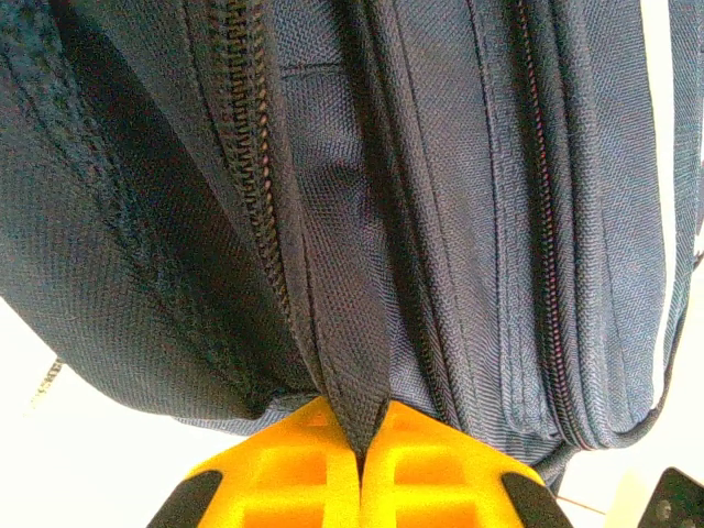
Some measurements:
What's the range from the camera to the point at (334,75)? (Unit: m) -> 0.084 meters.
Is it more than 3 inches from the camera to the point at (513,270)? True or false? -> True.
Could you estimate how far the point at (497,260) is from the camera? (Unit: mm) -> 106 millimeters.
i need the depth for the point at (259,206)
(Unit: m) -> 0.071 meters.
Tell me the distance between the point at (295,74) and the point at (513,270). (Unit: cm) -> 6.8 centimeters.
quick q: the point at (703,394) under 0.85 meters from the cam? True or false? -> True.
